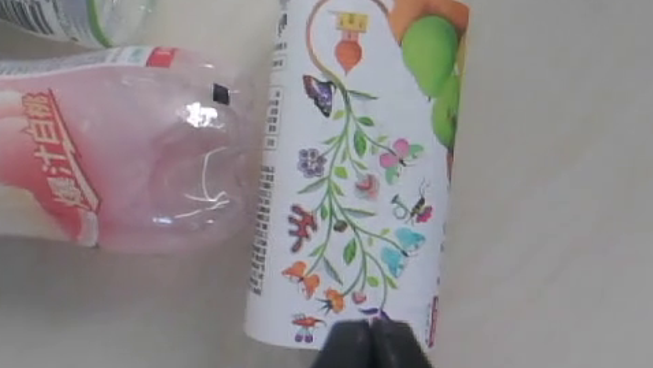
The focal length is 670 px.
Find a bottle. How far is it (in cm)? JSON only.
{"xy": [114, 149], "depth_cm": 18.9}
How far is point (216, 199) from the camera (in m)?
0.204
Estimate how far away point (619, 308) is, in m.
0.271
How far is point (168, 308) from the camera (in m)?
0.256
